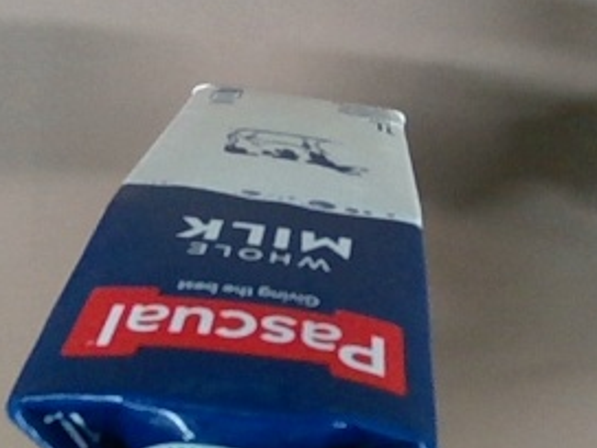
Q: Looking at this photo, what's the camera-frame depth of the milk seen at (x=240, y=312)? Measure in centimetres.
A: Approx. 15.0cm.
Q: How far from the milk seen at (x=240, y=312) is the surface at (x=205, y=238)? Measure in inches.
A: Approx. 1.1in.
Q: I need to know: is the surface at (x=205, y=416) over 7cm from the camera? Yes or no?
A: Yes.
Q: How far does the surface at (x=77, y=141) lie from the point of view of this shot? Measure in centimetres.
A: Approx. 47.3cm.
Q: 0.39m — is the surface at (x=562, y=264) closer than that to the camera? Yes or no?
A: No.
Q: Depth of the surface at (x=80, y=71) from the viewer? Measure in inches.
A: Approx. 18.0in.
